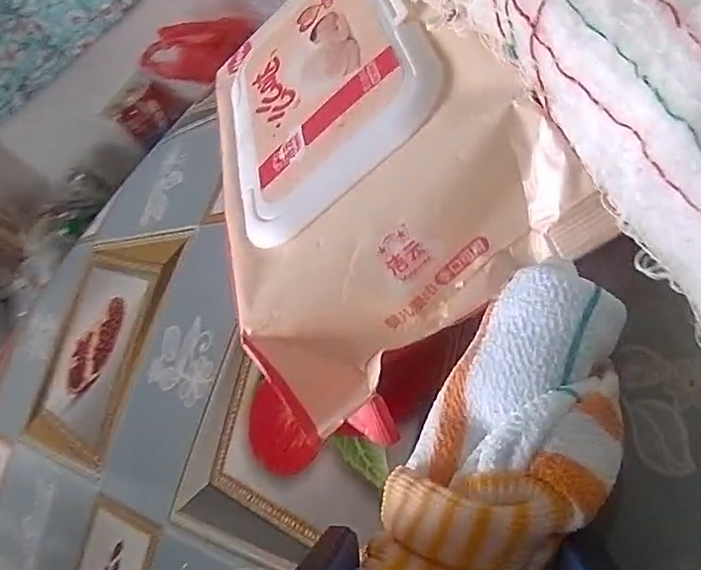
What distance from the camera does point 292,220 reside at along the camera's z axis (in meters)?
0.189

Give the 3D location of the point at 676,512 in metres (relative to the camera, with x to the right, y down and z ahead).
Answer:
(0.063, 0.044, 0.129)

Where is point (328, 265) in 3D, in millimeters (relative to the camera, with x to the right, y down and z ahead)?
(-5, -5, 180)

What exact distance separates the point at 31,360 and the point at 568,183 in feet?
1.344

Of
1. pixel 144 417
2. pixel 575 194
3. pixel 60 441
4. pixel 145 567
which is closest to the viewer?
pixel 575 194

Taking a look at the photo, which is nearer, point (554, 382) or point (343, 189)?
point (554, 382)

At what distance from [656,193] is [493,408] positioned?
45 mm

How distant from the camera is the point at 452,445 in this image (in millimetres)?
128

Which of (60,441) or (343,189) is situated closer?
(343,189)

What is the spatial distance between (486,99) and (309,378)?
0.080 meters

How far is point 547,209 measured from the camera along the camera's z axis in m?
0.153

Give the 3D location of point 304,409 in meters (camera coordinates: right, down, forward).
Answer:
(-0.012, 0.031, 0.187)

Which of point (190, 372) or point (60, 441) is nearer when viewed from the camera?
point (190, 372)

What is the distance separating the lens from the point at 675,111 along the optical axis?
4.30 inches

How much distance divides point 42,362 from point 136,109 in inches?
59.85

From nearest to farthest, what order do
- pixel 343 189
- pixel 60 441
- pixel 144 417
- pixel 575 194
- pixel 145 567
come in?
pixel 575 194, pixel 343 189, pixel 145 567, pixel 144 417, pixel 60 441

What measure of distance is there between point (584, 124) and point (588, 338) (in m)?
0.041

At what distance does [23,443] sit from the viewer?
1.342 ft

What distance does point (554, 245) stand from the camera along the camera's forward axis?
0.494 ft

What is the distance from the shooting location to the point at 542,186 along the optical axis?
15.4cm

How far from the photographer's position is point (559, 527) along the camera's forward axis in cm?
11.0

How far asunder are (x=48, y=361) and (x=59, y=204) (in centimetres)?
160.6

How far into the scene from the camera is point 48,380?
422 mm
